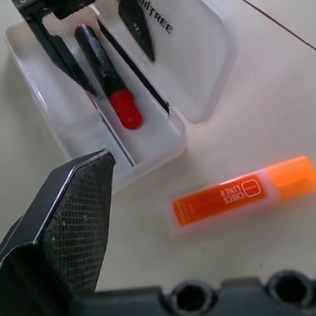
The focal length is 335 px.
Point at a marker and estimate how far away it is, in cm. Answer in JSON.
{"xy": [105, 77], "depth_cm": 27.2}
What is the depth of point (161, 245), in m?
0.219
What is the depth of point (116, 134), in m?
0.260
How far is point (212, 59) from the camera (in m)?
0.217
